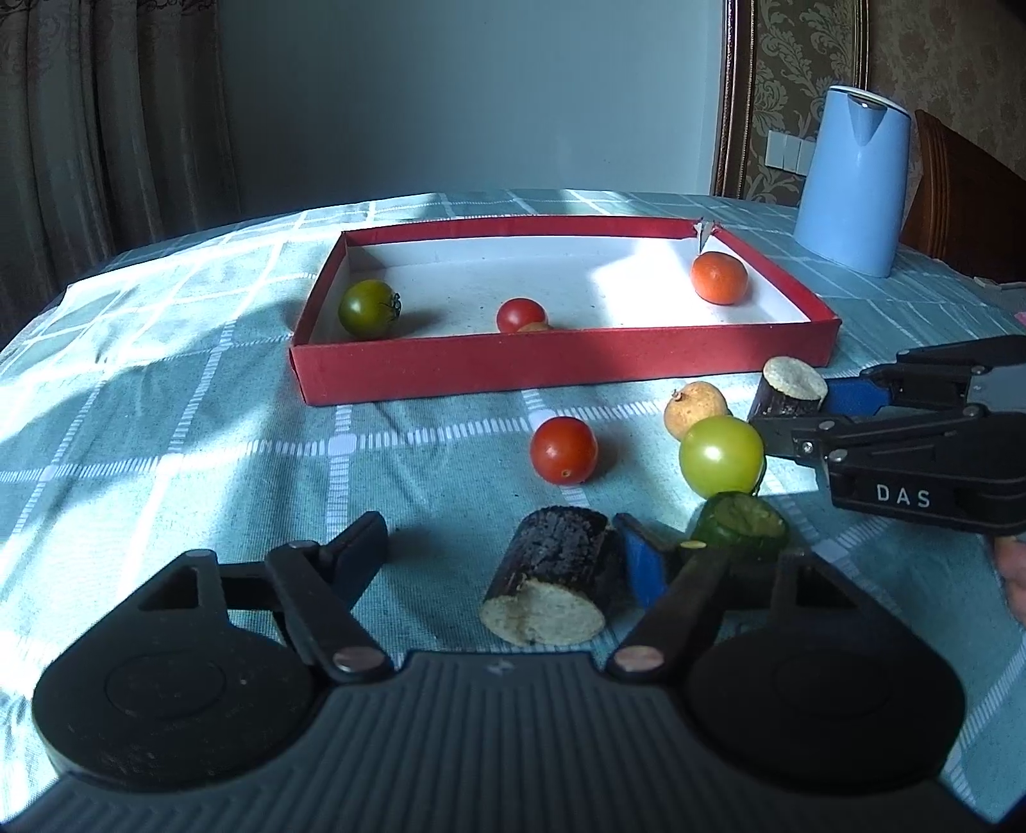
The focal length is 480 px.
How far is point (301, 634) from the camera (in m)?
0.065
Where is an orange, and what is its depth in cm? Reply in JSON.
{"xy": [717, 276], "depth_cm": 30.4}
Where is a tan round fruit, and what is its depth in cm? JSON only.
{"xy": [699, 400], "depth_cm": 19.0}
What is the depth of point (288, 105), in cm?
93.5
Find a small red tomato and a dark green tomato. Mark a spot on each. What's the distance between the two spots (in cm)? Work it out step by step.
Small red tomato: pixel (564, 446), depth ~ 17.5 cm
Dark green tomato: pixel (369, 307), depth ~ 25.2 cm
Gap in the image plane ~ 11.8 cm
Depth gap = 25.2 - 17.5 = 7.7 cm
Straight-line distance = sqrt(gap in the image plane**2 + depth gap**2) = sqrt(11.8**2 + 7.7**2) = 14.1 cm
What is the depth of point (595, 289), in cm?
32.8
